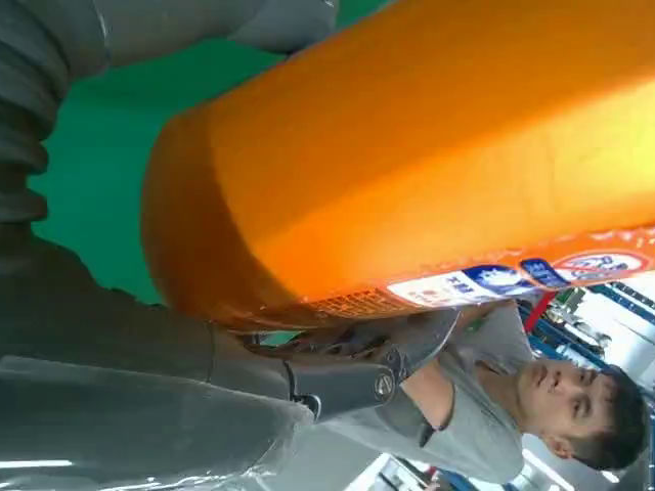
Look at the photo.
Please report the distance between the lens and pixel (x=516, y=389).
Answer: Roughly 84.5 cm from the viewpoint.
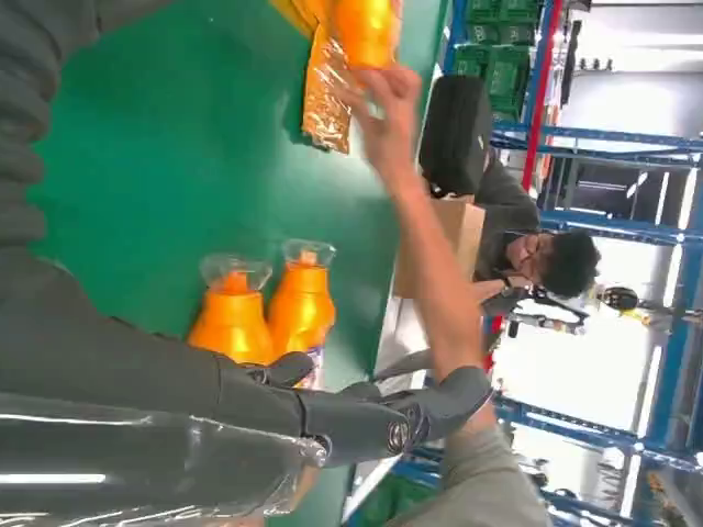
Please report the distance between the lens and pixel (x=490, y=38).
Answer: Roughly 333.8 cm from the viewpoint.
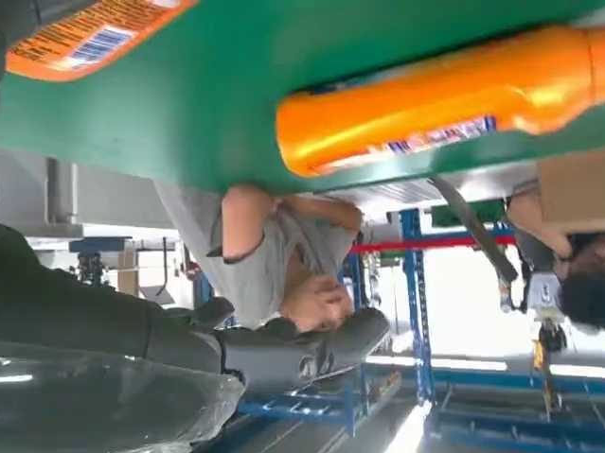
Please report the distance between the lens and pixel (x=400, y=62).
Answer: Roughly 34.2 cm from the viewpoint.
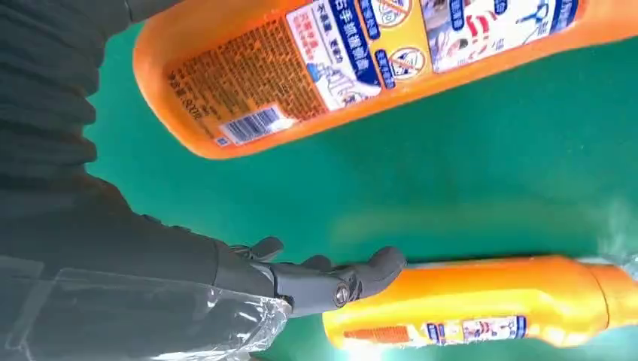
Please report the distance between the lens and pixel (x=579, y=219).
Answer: Roughly 26.6 cm from the viewpoint.
